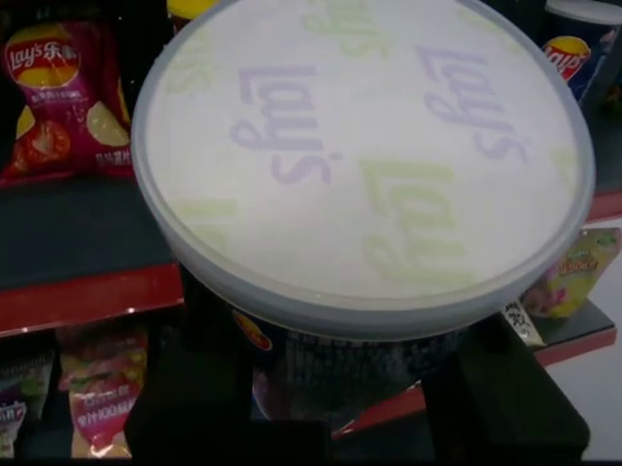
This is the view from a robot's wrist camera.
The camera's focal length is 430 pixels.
Relative to the camera, the point at (614, 183) sits at a depth of 54 cm.
In terms of distance to the camera, between the point at (52, 395) and the point at (582, 263) the larger belongs to the point at (582, 263).
Taking depth into account, the point at (366, 429) and the point at (52, 395) are 54 cm apart.
